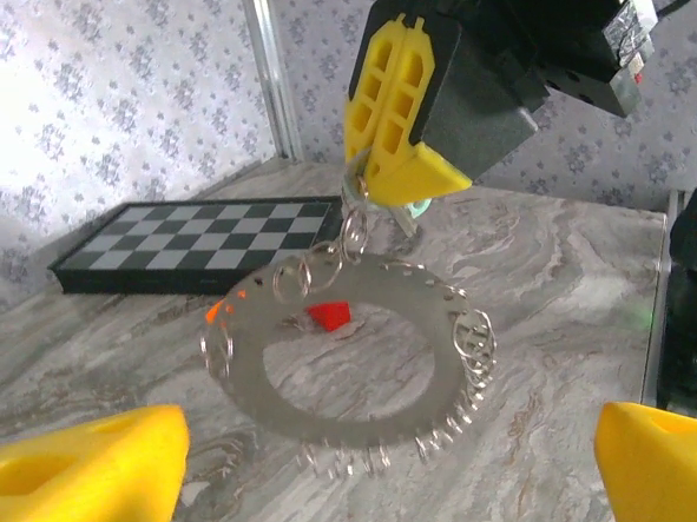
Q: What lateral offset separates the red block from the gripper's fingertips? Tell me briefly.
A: Roughly 60 millimetres left for the red block.
